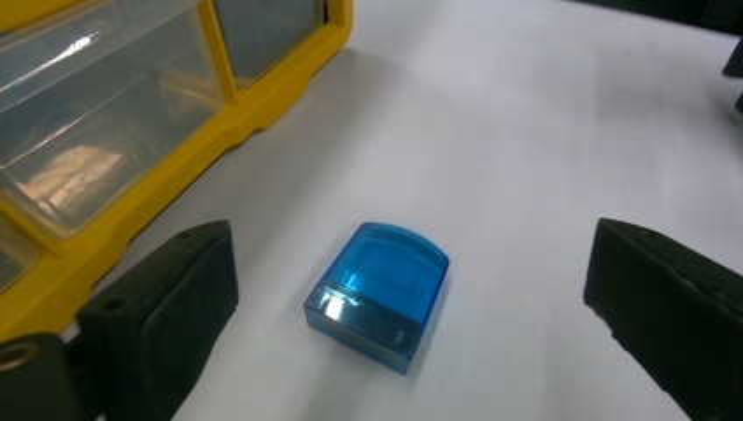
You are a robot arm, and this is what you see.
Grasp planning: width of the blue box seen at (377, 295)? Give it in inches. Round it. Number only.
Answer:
2
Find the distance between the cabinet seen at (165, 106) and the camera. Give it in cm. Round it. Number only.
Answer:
20
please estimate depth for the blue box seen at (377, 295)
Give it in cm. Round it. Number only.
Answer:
17
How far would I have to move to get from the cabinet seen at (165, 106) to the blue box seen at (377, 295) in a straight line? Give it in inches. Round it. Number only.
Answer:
6
